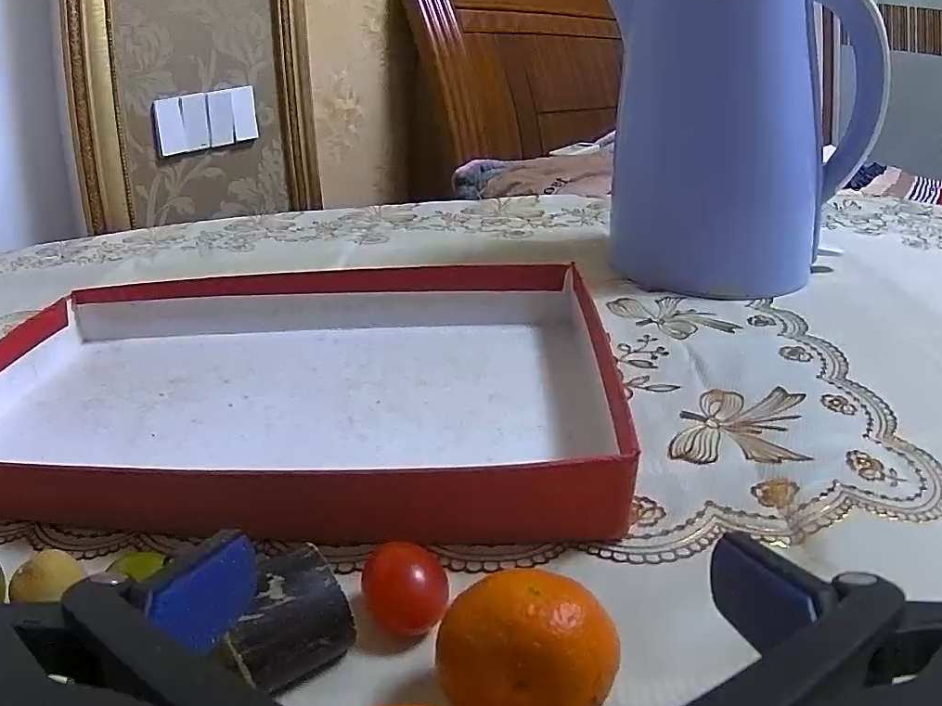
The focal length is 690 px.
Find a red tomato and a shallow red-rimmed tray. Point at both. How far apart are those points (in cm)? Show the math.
Red tomato: at (406, 585), depth ≈ 18.1 cm
Shallow red-rimmed tray: at (406, 402), depth ≈ 30.7 cm
Difference in the image plane ≈ 4.6 cm
Depth difference = 30.7 − 18.1 = 12.6 cm
Distance = √(difference in the image plane² + depth difference²) = √(4.6² + 12.6²) = 13.4 cm
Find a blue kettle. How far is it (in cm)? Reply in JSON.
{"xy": [721, 184], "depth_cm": 40.3}
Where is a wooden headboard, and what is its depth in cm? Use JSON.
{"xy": [520, 62], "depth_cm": 134.8}
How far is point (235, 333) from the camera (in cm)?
38.8
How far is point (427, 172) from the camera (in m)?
1.296
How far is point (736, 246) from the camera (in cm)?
41.3
